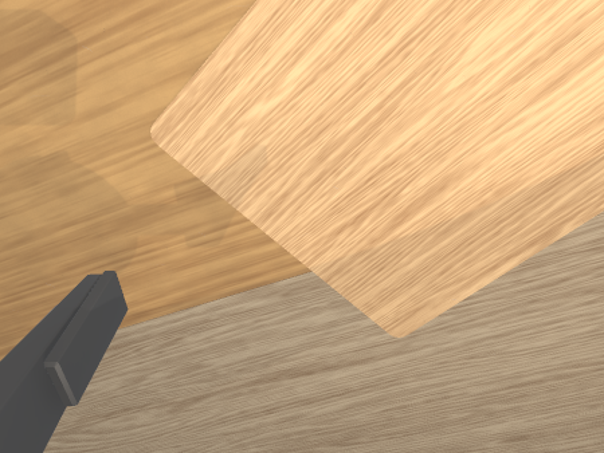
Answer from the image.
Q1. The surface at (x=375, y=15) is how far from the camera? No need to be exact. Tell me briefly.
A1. About 12in from the camera.

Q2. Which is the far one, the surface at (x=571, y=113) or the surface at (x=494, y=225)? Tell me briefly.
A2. the surface at (x=494, y=225)

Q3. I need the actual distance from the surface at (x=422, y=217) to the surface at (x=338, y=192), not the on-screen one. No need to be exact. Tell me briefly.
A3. About 3in apart.

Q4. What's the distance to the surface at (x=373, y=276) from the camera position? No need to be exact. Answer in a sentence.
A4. It's roughly 17in from the lens.

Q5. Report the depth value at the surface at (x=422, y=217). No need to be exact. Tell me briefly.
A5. Somewhere near 15in.

